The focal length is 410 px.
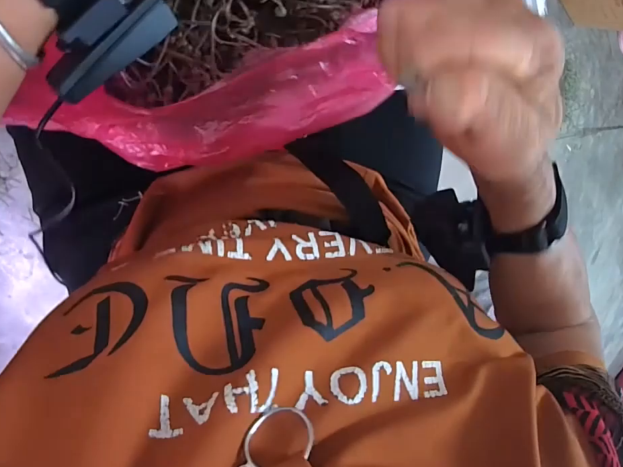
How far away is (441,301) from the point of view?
0.21m

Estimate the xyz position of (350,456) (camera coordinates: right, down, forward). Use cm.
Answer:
(1.9, 8.5, 14.2)

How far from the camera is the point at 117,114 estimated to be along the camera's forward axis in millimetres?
220

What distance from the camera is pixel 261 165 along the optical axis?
1.206 ft

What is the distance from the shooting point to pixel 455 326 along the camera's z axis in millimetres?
202

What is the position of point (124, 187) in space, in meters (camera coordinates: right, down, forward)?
(-0.169, -0.040, 0.347)

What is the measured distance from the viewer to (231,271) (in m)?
0.21

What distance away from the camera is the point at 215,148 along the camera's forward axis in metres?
0.25

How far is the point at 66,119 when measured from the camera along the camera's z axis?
0.21 meters

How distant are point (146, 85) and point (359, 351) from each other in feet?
0.74

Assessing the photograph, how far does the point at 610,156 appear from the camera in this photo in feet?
4.70

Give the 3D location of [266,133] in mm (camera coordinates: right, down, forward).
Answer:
(-27, -62, 252)

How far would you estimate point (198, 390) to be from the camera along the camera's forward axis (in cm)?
15.3
